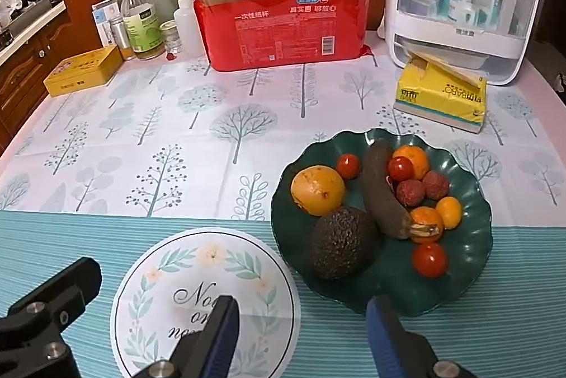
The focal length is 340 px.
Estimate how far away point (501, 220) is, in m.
0.361
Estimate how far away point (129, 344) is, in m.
0.297
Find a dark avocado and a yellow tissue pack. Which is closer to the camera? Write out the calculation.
Dark avocado: pixel (343, 242), depth: about 29.6 cm
Yellow tissue pack: pixel (441, 96), depth: about 42.8 cm
Comparison: 29.6 < 42.8
Answer: dark avocado
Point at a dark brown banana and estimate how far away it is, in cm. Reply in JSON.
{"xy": [382, 191], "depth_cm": 34.3}
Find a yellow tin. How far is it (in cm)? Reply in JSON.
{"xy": [83, 70], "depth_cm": 57.1}
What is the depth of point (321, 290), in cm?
29.9
